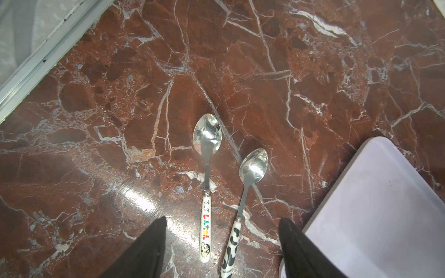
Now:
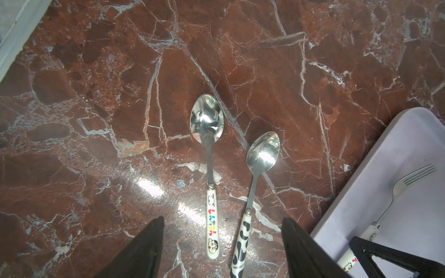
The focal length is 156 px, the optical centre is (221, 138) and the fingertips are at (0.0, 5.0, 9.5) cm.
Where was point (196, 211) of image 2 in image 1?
[191, 215]
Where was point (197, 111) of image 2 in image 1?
[201, 127]
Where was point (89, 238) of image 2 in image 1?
[89, 237]
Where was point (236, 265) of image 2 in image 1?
[225, 270]
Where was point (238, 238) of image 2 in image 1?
[228, 244]
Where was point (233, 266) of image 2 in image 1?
[222, 271]
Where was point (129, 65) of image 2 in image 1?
[145, 85]
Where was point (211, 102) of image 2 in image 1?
[213, 121]
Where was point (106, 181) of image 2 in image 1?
[113, 183]
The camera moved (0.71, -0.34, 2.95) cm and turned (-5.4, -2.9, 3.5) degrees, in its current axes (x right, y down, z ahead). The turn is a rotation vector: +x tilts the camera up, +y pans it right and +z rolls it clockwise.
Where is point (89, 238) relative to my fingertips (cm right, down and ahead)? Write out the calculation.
Same point in image 1: (89, 237)
Lens distortion: small
With the camera's turn undone = (89, 237) rotated by (5.4, 2.9, -3.5) degrees = (114, 221)
Disparity in x = 114 - 89 = 25 px
Pixels from centre = 114 - 221 = -107 px
Depth = (focal length · move right - pixels from centre · move ahead) / disparity = (156 · 0.71 - (-107) · 2.95) / 25 = (110.76 - (-315.65)) / 25 = 426.41 / 25 = 17.1 cm
Right of the camera ≈ -14.6 cm
Down from the camera ≈ 10.3 cm
Offset = (right, down, depth) - fingertips = (-14.6, 10.3, 17.1) - (0.0, 5.0, 9.5) = (-14.6, 5.3, 7.6) cm
Between the fingers? no
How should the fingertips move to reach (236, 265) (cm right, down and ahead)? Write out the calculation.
Same point in image 1: (225, 270)
Lens distortion: small
With the camera's turn undone = (225, 270) rotated by (5.4, 2.9, -3.5) degrees = (239, 246)
Disparity in y = 246 - 265 = -19 px
Pixels from centre = 246 - 138 = 108 px
Depth = (focal length · move down - pixels from centre · move ahead) / disparity = (156 · (-0.34) - 108 · 2.95) / (-19) = (-53.04 - 318.6) / (-19) = -371.64 / (-19) = 19.6 cm
Right of the camera ≈ 1.9 cm
Down from the camera ≈ 15.0 cm
Offset = (right, down, depth) - fingertips = (1.9, 15.0, 19.6) - (0.0, 5.0, 9.5) = (1.9, 10.0, 10.1) cm
Between the fingers? no
